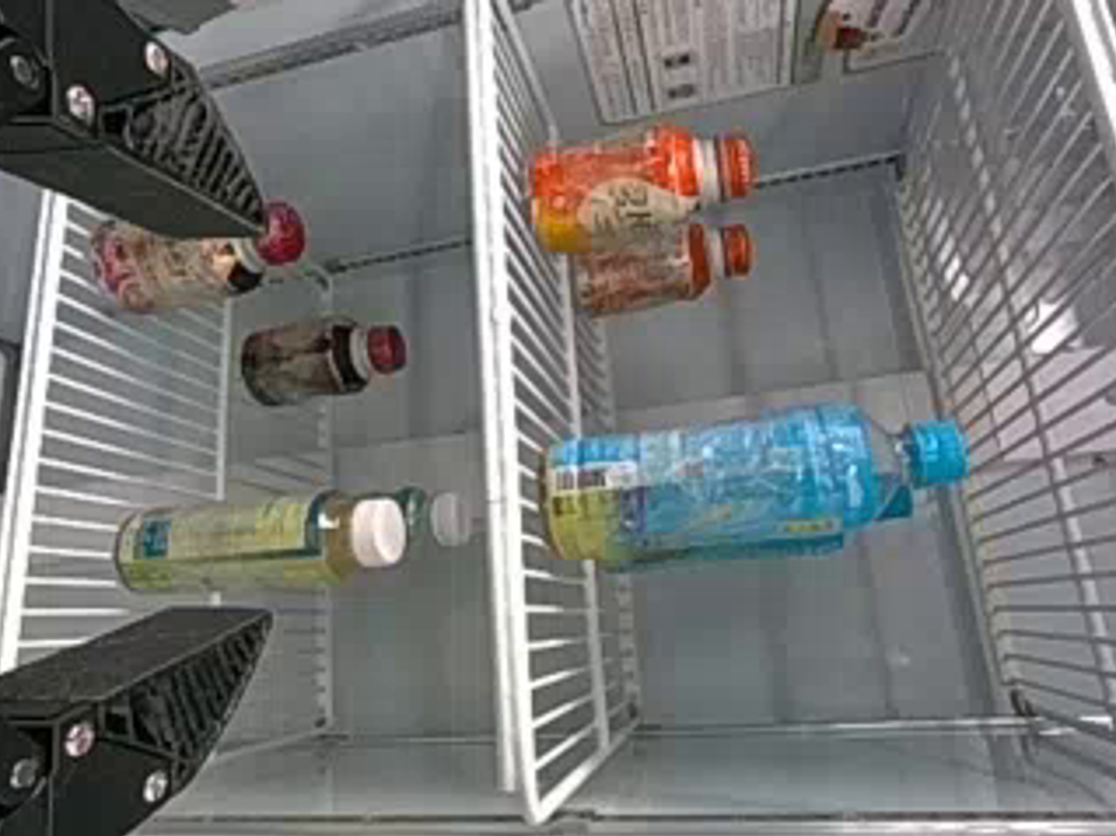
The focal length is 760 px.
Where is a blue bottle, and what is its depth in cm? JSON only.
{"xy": [753, 487], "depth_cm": 36.5}
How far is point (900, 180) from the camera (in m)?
0.664
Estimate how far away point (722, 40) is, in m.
0.518
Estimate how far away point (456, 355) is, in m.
0.745
